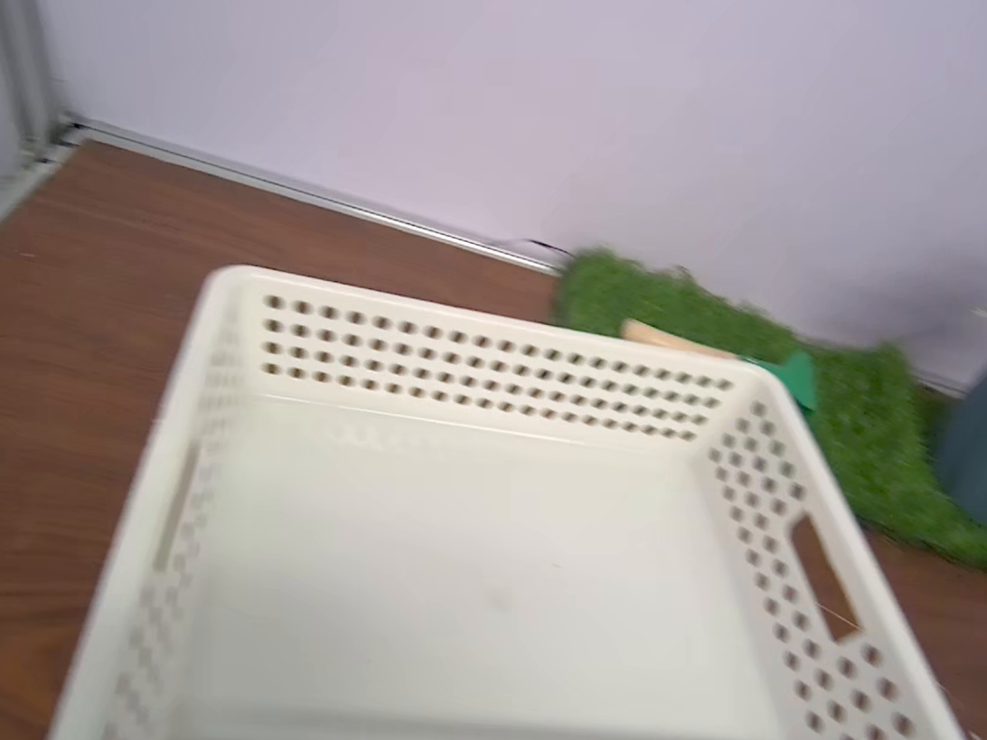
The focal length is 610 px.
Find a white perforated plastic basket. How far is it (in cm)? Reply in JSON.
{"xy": [463, 641], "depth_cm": 30.8}
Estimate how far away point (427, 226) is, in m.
0.547
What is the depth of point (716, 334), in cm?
52.1
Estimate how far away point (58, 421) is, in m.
0.330
